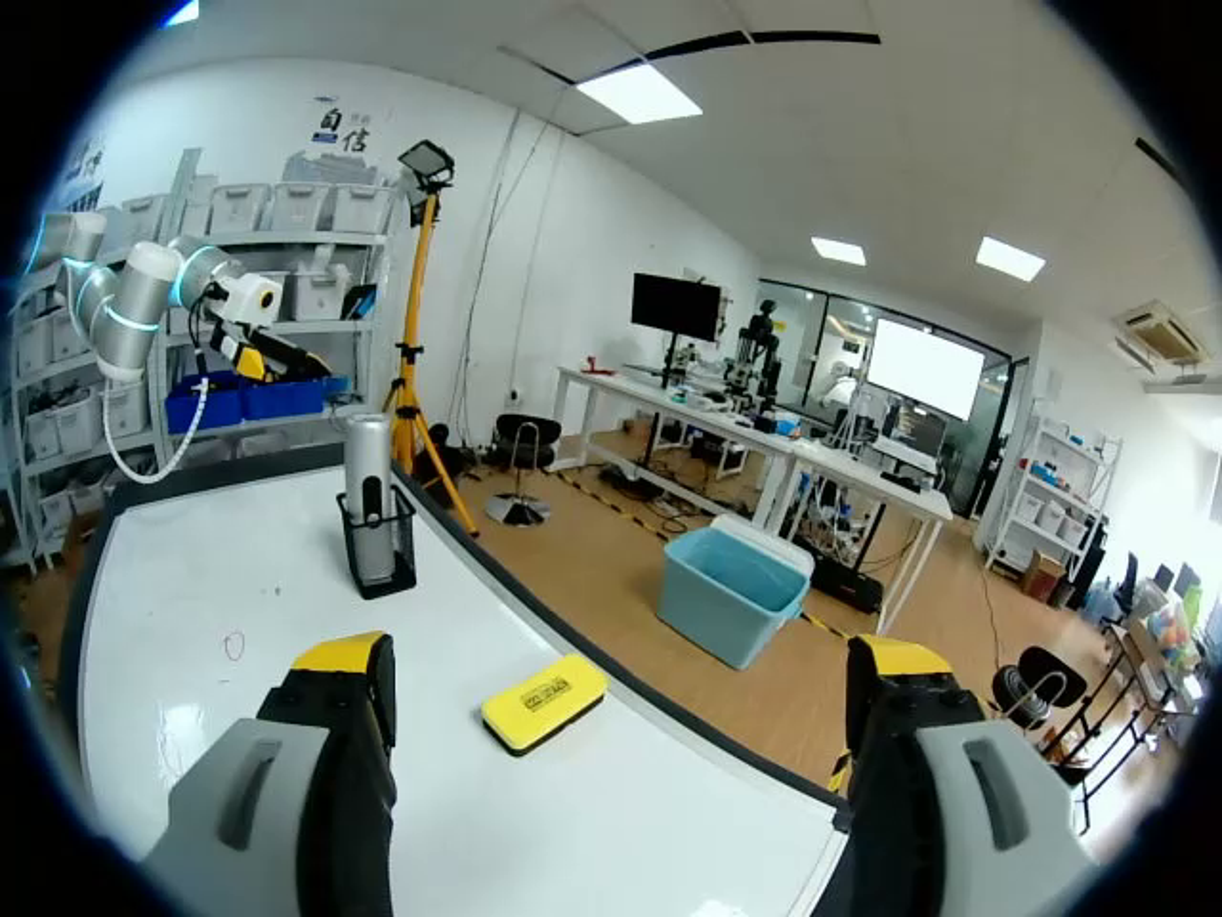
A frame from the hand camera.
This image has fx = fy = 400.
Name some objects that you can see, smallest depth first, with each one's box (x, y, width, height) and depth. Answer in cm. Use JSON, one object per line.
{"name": "yellow whiteboard eraser", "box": [481, 653, 126, 104], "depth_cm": 27.2}
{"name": "white storage bin", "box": [332, 183, 59, 50], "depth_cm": 127.6}
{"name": "white storage bin", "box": [288, 264, 63, 57], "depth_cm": 130.8}
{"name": "light blue plastic bin", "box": [659, 527, 151, 142], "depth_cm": 131.1}
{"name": "white projection screen", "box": [867, 319, 116, 101], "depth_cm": 145.2}
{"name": "yellow tripod", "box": [382, 189, 97, 348], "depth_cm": 176.2}
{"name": "black computer monitor", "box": [630, 273, 90, 67], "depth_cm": 233.5}

